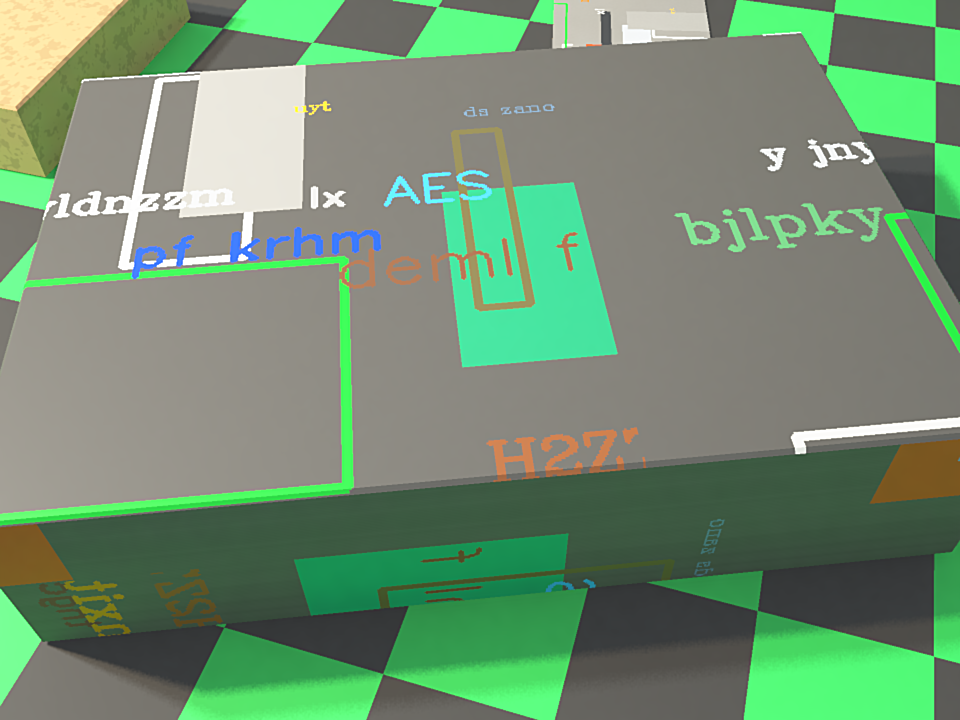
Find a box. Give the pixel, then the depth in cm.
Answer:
(467, 338), 19.1 cm

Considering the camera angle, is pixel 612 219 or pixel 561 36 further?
pixel 561 36

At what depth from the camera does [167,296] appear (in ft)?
0.654

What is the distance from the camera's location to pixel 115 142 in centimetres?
23.3

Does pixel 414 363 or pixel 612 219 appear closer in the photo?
pixel 414 363

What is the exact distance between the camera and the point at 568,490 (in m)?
0.175

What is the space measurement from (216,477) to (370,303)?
0.048 metres

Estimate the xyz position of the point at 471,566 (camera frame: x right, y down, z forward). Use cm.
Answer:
(-0.2, 4.0, 19.2)

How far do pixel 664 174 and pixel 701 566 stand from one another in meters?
0.087

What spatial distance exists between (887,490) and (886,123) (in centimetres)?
16.4

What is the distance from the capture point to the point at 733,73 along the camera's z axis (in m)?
0.249

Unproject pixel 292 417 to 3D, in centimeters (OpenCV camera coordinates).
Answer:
(-3.4, 1.0, 17.9)

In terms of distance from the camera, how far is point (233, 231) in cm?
21.2

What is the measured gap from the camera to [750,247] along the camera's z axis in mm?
207

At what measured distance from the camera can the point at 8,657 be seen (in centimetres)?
19.6

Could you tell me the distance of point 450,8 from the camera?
0.355 m

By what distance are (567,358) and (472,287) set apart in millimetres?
26

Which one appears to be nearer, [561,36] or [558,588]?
[558,588]
